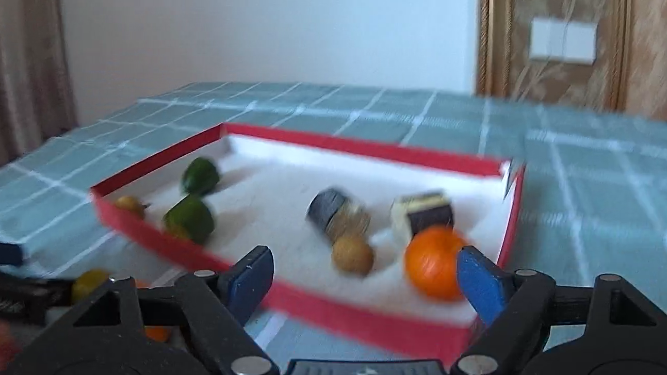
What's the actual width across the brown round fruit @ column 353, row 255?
around 0.026 m
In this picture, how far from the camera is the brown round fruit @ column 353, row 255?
around 0.228 m
